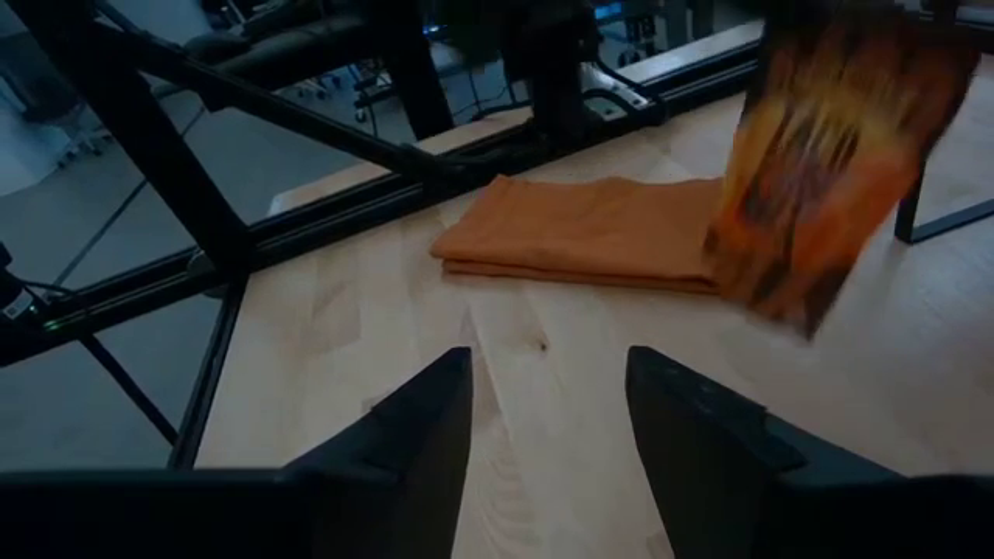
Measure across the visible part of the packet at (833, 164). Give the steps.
True span: about 6.9 cm
Endpoints: (738, 126), (905, 193)
Span in the image = sqrt((905 - 738)^2 + (193 - 126)^2) = 180 px
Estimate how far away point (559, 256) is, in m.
0.37
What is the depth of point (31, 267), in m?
2.90
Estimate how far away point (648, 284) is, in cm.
33.8
